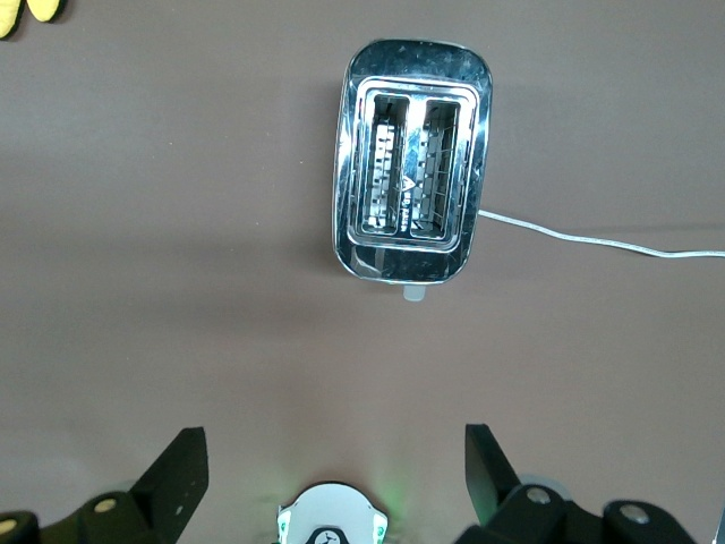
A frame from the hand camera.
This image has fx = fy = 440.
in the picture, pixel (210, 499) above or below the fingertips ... below
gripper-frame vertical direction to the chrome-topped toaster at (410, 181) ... up
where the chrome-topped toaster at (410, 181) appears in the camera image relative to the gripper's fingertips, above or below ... above
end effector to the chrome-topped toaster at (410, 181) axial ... 30.7 cm
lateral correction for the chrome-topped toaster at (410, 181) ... right
